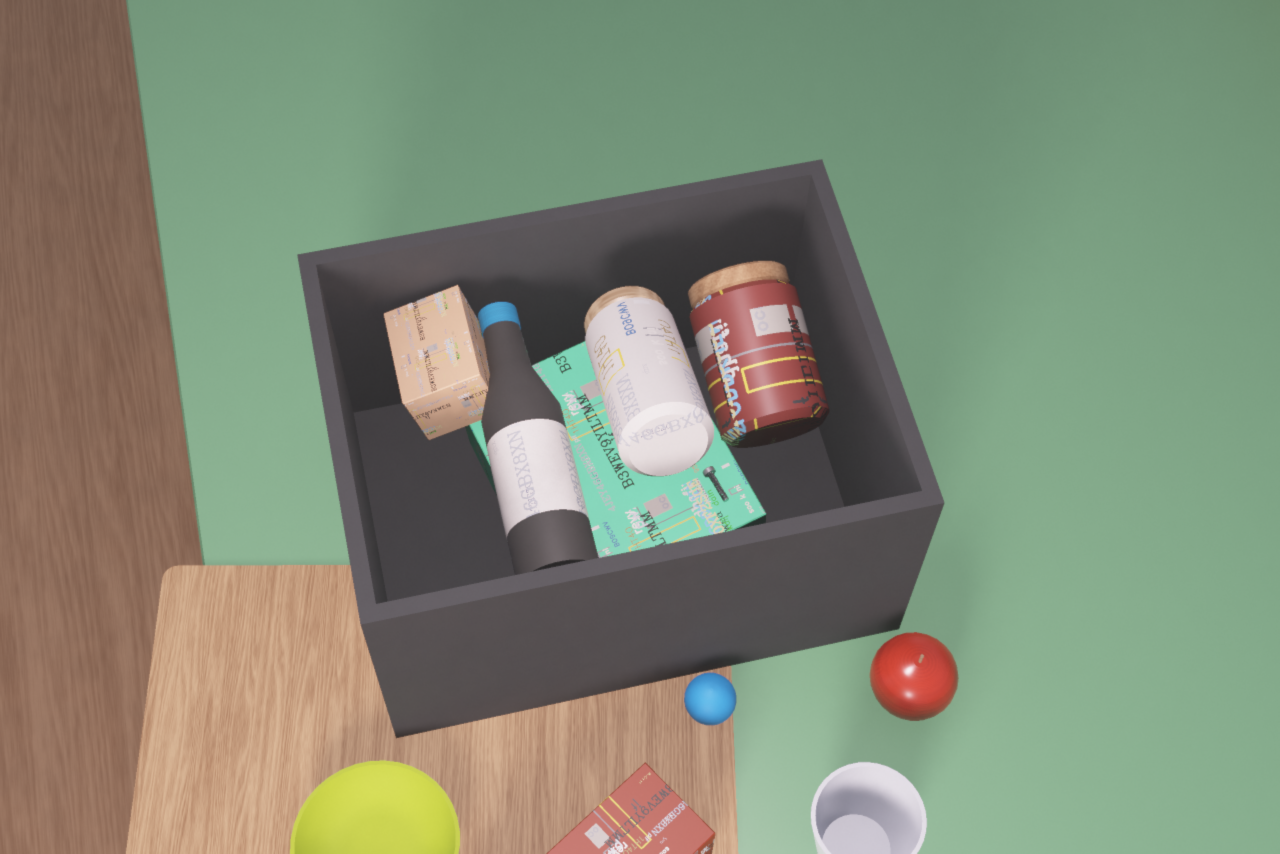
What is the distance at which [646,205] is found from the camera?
4.358 ft

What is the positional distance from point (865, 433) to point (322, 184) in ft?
1.891

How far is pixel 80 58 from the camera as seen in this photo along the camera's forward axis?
2510 mm

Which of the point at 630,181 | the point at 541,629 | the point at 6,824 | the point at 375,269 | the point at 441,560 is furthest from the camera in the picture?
the point at 6,824

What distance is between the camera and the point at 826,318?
4.541ft

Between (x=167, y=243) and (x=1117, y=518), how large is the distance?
0.851 metres

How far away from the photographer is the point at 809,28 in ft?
5.595

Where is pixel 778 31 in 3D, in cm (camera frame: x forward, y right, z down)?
(170.3, 13.3, -37.9)

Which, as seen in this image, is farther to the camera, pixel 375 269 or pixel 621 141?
pixel 621 141

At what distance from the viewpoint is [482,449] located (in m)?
1.334

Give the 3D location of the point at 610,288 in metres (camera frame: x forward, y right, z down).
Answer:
(1.414, -0.023, -0.110)

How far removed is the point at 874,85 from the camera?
1672 mm

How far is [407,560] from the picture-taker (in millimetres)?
1420

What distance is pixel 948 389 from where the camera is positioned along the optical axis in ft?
4.954

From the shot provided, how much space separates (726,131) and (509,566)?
0.481 m

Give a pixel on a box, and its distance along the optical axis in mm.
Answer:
[439,361], 1310 mm

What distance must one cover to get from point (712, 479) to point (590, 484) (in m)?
0.091

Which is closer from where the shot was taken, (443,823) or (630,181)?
(443,823)

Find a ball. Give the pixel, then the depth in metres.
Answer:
(710,699), 1.328 metres
